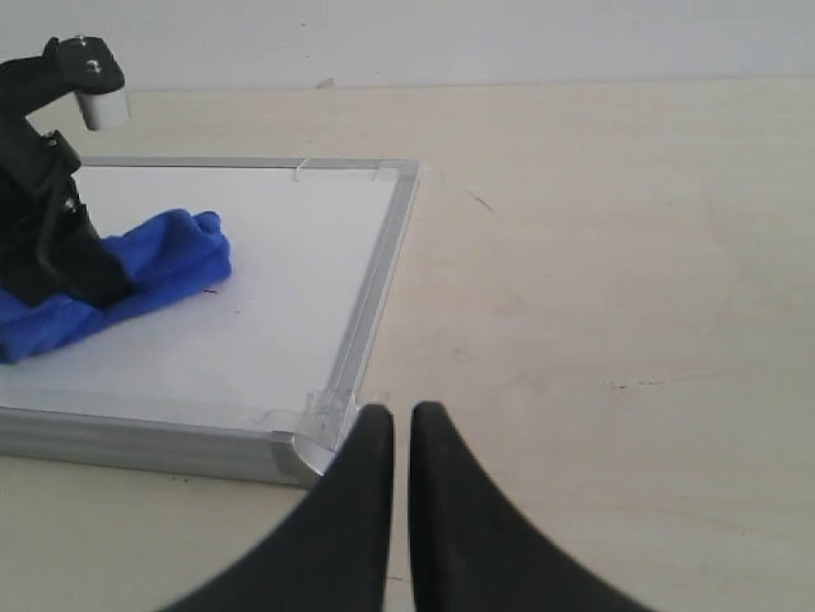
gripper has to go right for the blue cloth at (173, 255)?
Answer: No
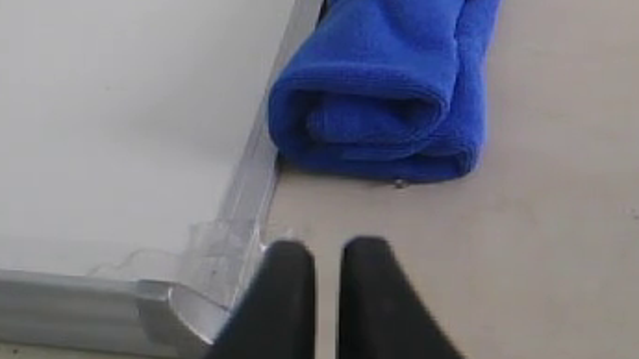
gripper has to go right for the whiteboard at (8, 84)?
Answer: No
